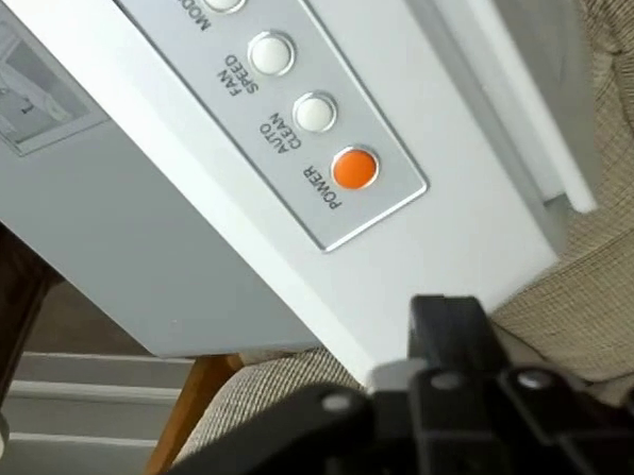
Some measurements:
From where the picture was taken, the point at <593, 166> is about 32 cm away.
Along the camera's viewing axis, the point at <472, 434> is 11 cm out.
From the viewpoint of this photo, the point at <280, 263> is 29 cm away.
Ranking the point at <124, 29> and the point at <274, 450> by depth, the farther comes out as the point at <124, 29>.
